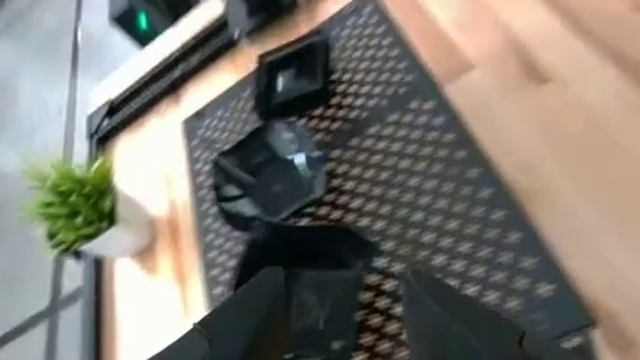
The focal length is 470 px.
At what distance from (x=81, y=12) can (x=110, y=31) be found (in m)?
0.74

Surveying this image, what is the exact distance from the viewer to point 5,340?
2.25 meters

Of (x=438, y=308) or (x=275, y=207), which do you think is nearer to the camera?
(x=438, y=308)

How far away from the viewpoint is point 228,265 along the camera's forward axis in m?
0.34

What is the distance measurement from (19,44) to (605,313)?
16.900 feet

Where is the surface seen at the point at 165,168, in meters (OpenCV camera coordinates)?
(-0.230, -0.016, 0.697)

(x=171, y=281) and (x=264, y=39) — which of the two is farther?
(x=264, y=39)

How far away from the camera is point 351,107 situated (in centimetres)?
36.5

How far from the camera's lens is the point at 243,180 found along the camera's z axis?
347 millimetres

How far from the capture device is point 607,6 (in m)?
0.46

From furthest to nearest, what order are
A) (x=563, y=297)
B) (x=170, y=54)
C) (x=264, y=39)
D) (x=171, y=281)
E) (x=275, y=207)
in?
(x=170, y=54) > (x=264, y=39) > (x=171, y=281) > (x=275, y=207) > (x=563, y=297)

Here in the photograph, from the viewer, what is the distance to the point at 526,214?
0.849ft

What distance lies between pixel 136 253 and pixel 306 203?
401mm

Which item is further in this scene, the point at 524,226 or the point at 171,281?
the point at 171,281

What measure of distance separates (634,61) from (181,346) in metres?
0.47

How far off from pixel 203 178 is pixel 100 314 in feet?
1.05

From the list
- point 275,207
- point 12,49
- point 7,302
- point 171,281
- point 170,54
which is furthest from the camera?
point 12,49

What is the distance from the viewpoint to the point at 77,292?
6.968 ft

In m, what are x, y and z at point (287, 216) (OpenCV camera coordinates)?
(-0.022, 0.024, 0.311)

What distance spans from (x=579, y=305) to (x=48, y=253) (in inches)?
107.13

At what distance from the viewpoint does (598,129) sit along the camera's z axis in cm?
40.2

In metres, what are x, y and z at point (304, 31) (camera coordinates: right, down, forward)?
(-0.022, -0.211, 0.682)

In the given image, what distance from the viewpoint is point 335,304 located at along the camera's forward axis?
0.906ft
